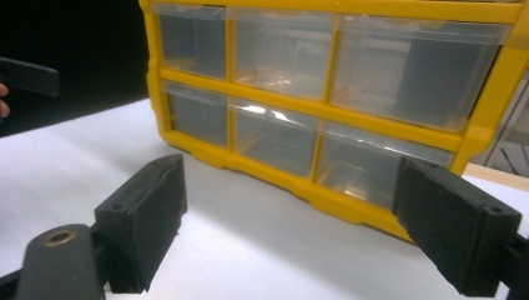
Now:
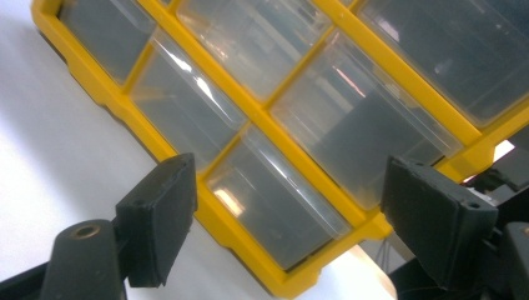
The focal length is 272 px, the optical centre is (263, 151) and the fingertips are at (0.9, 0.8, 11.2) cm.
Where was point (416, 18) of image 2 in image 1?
out of view
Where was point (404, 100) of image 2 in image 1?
[428, 27]
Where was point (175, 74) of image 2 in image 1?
[255, 119]
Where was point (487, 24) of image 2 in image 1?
out of view
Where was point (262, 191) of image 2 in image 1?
[369, 168]
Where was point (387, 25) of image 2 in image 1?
out of view
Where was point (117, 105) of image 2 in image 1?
[231, 161]
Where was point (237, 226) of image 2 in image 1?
[361, 204]
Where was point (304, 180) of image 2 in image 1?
[387, 137]
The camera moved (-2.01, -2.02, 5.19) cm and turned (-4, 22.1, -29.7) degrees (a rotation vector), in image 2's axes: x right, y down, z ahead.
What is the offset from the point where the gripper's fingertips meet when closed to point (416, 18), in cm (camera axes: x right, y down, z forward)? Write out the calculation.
In image 1: out of view, so can't triangulate
Estimated depth ~ 17.6 cm
Right of the camera = (x - centre x) * depth / focal length = (416 - 263) * 17.6 / 272 = 9.9 cm
Down from the camera = (y - centre y) * depth / focal length = (18 - 151) * 17.6 / 272 = -8.6 cm
Offset = (right, down, depth) - fingertips = (9.9, -8.6, 17.6) - (0.9, 0.8, 11.2) = (9.0, -9.4, 6.4) cm
Would closing now pinch that exact spot? no
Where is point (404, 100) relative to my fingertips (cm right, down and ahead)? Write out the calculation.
In image 1: (428, 27)
Lens distortion: small
Corrected for the turn = (428, 27) rotated by (4, -22.1, 29.7) degrees = (349, 88)
Disparity in x = 349 - 404 = -55 px
Pixels from centre = 349 - 263 = 86 px
Depth = (focal length * move right - pixels from centre * move ahead) / disparity = (272 * (-2.01) - 86 * 5.19) / (-55) = (-546.72 - 446.34) / (-55) = -993.06 / (-55) = 18.1 cm
Right of the camera = (x - centre x) * depth / focal length = (404 - 263) * 18.1 / 272 = 9.4 cm
Down from the camera = (y - centre y) * depth / focal length = (100 - 151) * 18.1 / 272 = -3.4 cm
Offset = (right, down, depth) - fingertips = (9.4, -3.4, 18.1) - (0.9, 0.8, 11.2) = (8.5, -4.2, 6.9) cm
Would closing now pinch that exact spot? no
